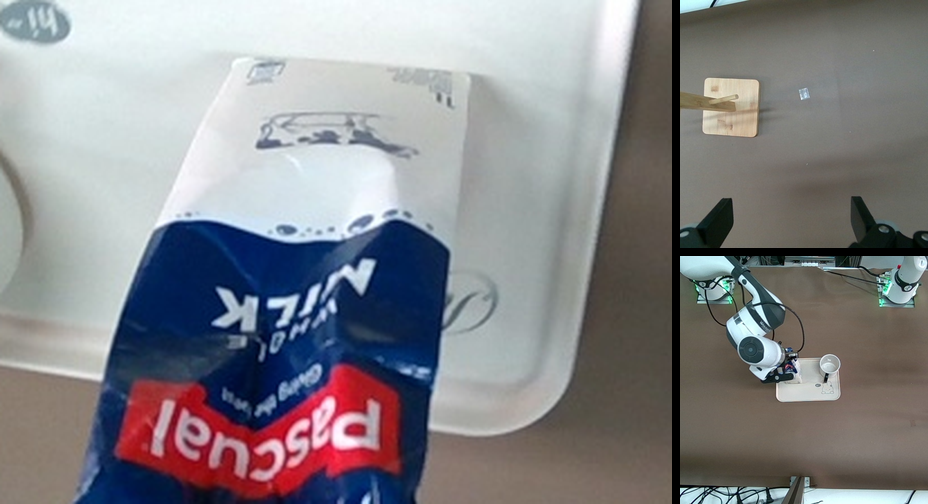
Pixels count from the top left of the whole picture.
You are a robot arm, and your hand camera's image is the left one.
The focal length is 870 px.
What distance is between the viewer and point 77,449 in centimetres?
38.8

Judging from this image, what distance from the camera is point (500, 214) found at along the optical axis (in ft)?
0.981

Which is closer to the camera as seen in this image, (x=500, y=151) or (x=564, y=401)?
(x=500, y=151)

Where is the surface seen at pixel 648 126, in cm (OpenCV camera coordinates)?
(10.0, -4.0, 27.9)

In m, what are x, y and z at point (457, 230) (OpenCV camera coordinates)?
(0.042, -0.007, 0.305)

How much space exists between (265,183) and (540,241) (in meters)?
0.136

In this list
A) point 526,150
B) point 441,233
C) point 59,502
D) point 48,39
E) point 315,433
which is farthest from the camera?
point 59,502

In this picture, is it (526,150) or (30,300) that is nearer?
(526,150)

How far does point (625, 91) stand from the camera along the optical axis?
0.908 feet

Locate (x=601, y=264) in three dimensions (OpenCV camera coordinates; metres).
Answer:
(0.092, 0.004, 0.302)

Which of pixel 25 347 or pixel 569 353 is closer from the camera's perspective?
pixel 569 353

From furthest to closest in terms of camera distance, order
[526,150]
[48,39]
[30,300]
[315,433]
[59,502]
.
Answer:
[59,502], [30,300], [48,39], [526,150], [315,433]

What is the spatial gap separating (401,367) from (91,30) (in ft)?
0.686

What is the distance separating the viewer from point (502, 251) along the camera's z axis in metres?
0.304

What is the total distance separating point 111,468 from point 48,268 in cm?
23.5

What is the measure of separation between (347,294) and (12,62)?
0.697 ft

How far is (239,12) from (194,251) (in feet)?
0.464

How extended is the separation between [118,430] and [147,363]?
0.051 ft

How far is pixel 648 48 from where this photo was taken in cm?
27.0

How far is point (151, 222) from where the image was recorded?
1.088 ft

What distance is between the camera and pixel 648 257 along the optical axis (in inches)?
11.68

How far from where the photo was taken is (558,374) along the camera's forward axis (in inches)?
12.39

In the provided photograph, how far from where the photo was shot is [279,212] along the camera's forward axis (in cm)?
18.5
